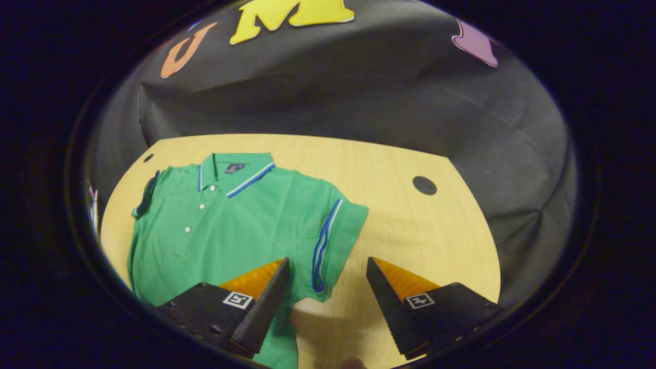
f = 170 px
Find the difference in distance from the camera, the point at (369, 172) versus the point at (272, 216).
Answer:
9.0 centimeters.
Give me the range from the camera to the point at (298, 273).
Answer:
15.8 centimeters.
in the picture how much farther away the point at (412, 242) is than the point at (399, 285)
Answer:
10.6 centimeters.
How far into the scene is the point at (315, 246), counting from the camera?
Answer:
18.6 centimeters.
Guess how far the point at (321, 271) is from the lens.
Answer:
16.3 centimeters.
